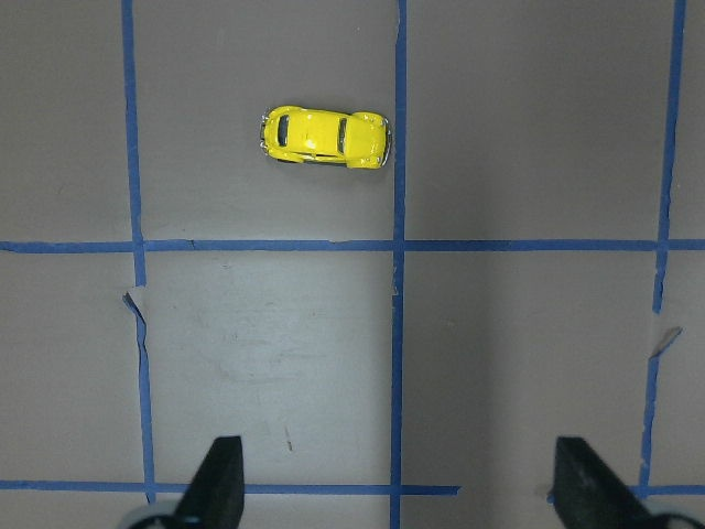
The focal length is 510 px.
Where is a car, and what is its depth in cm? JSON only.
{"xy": [297, 135], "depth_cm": 42.8}
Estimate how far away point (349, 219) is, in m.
0.472
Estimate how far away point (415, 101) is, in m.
0.458
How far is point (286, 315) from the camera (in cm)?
48.3
